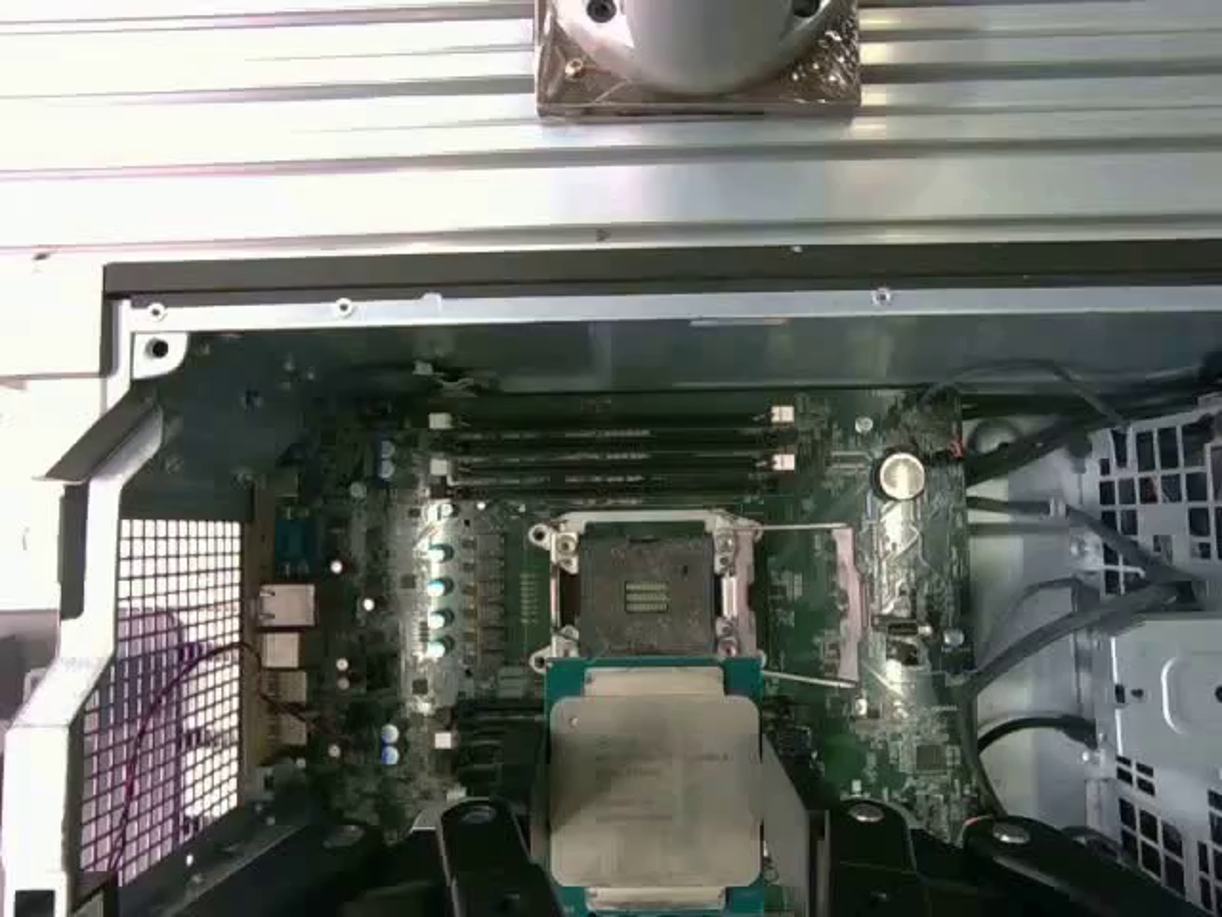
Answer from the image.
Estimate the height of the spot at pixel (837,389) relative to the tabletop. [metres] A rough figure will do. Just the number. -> 0.02
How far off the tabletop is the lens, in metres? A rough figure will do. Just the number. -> 0.36
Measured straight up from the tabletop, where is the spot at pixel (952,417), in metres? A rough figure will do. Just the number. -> 0.02
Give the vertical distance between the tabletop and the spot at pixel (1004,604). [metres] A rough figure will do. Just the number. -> 0.00
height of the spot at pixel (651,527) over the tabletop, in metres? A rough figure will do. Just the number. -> 0.02
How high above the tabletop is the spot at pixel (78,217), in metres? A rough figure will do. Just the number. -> 0.00
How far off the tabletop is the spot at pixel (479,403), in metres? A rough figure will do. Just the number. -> 0.02
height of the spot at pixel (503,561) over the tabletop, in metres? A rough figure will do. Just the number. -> 0.02
